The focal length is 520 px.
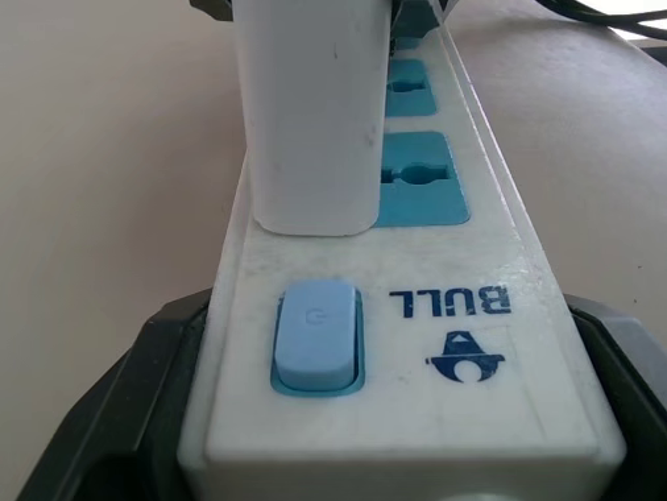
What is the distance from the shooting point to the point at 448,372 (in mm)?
69

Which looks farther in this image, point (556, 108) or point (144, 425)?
point (556, 108)

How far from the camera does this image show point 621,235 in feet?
0.47

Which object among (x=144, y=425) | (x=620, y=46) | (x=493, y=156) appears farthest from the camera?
(x=620, y=46)

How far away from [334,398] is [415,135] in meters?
0.07

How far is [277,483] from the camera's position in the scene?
64 millimetres

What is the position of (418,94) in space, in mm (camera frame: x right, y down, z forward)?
(21, -39, 131)

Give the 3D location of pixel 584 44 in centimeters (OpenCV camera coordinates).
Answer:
(11.6, -9.6, 24.2)

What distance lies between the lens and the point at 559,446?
0.06 m

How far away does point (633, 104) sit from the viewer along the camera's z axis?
0.20 metres

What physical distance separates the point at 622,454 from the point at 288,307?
0.05 meters

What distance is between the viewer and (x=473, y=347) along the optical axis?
0.07m

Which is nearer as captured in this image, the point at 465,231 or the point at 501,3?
the point at 465,231

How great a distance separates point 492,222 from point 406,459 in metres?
0.05

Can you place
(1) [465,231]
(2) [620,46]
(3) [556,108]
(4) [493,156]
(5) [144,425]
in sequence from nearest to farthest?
(5) [144,425], (1) [465,231], (4) [493,156], (3) [556,108], (2) [620,46]

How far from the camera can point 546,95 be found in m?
0.21

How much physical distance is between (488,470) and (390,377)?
0.054 ft

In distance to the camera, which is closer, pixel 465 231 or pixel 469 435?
pixel 469 435

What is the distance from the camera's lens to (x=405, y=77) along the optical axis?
14.0 centimetres

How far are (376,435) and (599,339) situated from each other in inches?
1.41

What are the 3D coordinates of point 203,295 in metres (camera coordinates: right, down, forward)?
(-0.023, 0.008, 0.094)

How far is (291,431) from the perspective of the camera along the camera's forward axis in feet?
0.21

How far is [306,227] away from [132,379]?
1.45 inches
